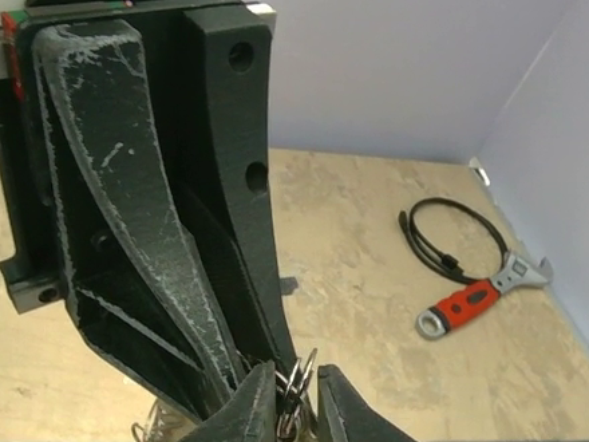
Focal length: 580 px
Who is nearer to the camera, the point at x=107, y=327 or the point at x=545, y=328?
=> the point at x=107, y=327
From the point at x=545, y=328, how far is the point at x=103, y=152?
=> ~67.7cm
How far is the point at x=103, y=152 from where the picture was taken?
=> ~13.7cm
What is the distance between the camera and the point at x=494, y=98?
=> ~87.6cm
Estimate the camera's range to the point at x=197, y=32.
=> ~14.5cm
